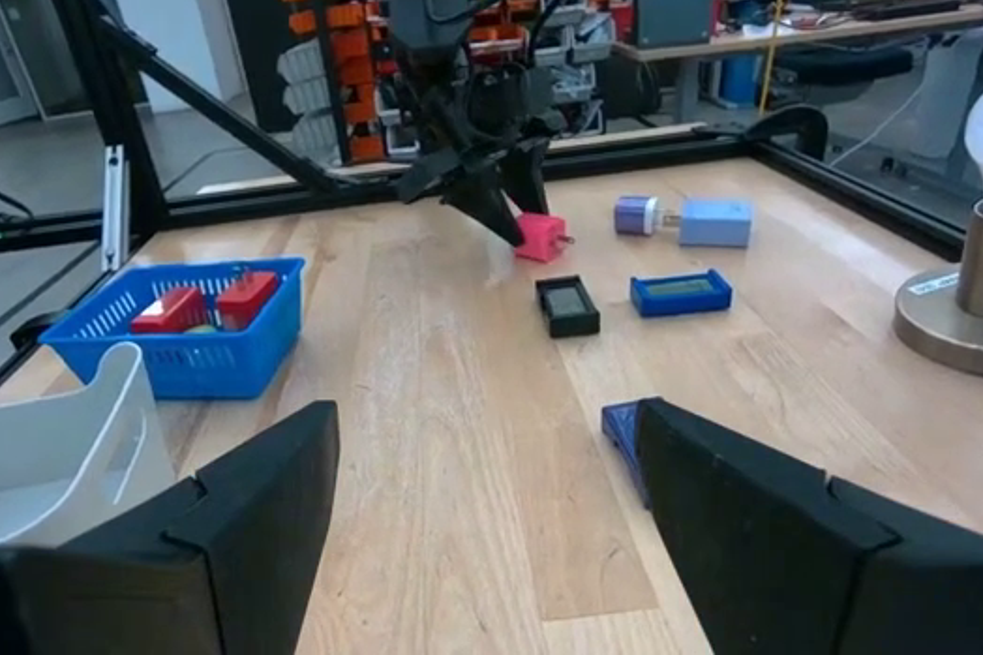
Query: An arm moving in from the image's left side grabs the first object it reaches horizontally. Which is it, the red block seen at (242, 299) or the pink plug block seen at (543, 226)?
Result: The red block.
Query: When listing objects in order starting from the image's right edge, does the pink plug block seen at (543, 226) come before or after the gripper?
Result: Before.
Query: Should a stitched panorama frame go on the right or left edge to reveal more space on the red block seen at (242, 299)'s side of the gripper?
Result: Left.
